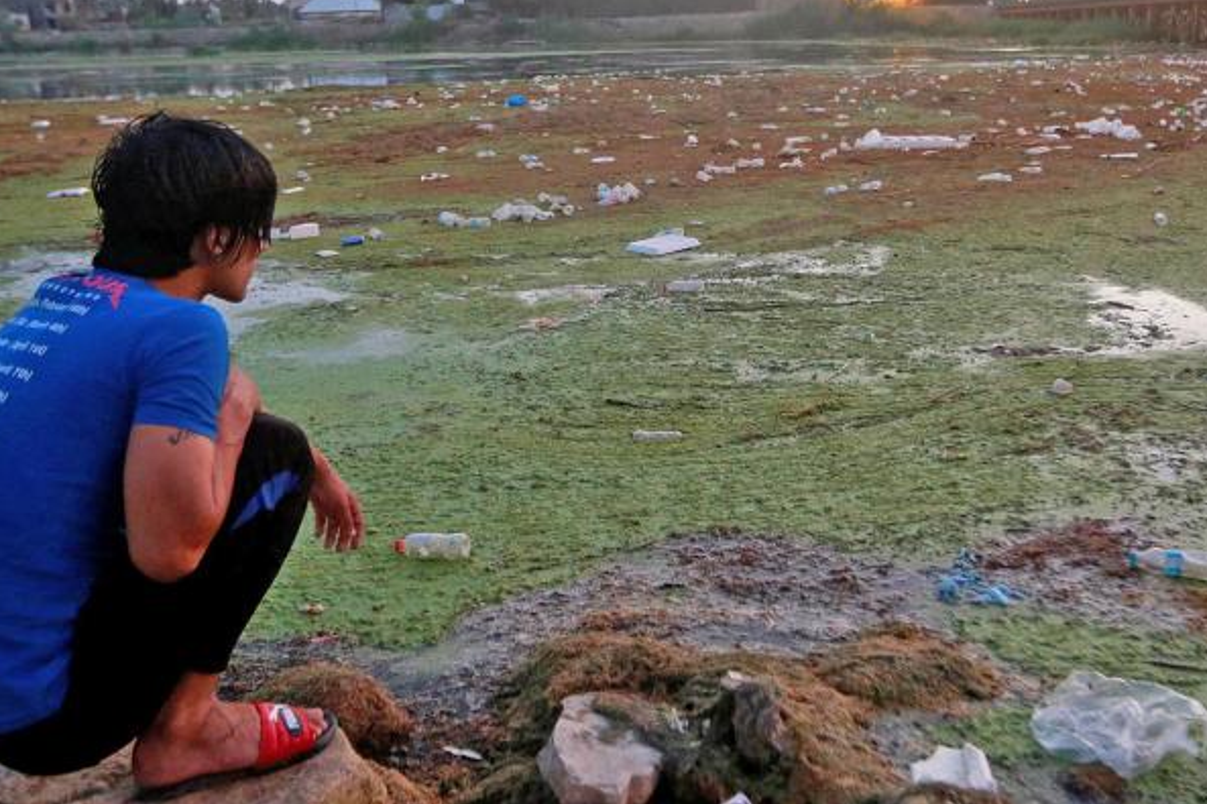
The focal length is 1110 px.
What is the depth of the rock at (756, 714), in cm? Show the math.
Opposite edges: (750, 675), (762, 767)
Physical span ≈ 14.8 cm
Span in the image = sqrt((762 - 750)^2 + (767 - 675)^2) = 93 px
Depth = focal length * physical span / span in the image = 1110 * 14.8 / 93 = 176.6 cm
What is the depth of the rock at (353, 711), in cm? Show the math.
Opposite edges: (277, 672), (407, 742)
Physical span ≈ 26.1 cm
Span in the image = sqrt((407 - 277)^2 + (742 - 672)^2) = 148 px
Depth = focal length * physical span / span in the image = 1110 * 26.1 / 148 = 195.8 cm
